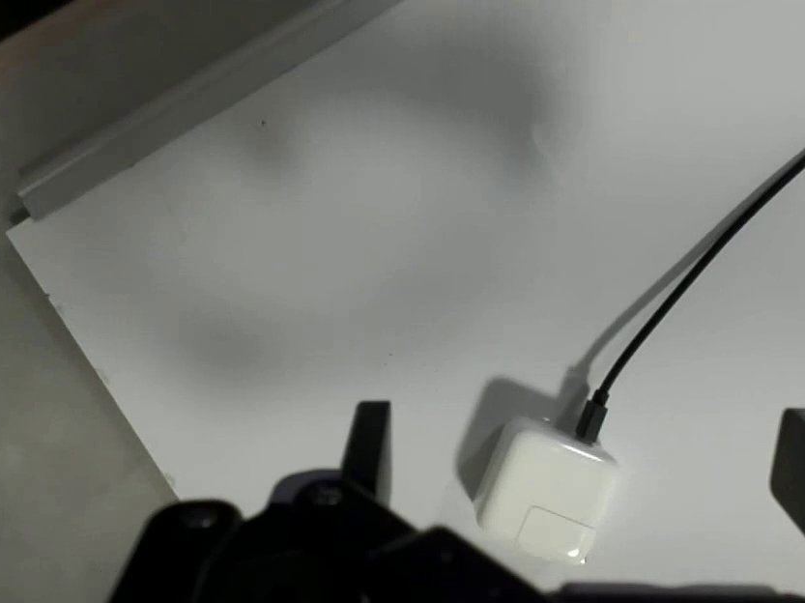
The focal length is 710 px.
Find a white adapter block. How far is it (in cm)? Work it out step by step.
Location: (549, 479)
Endpoints: (487, 468), (603, 515)
Apparent span = sqrt((603 - 487)^2 + (515 - 468)^2) = 125 px
Physical span ≈ 4.6 cm
Depth = focal length * physical span / apparent span = 710 * 4.6 / 125 = 26.1 cm
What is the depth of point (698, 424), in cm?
29.4
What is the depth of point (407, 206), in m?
0.29
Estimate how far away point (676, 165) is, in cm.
28.7
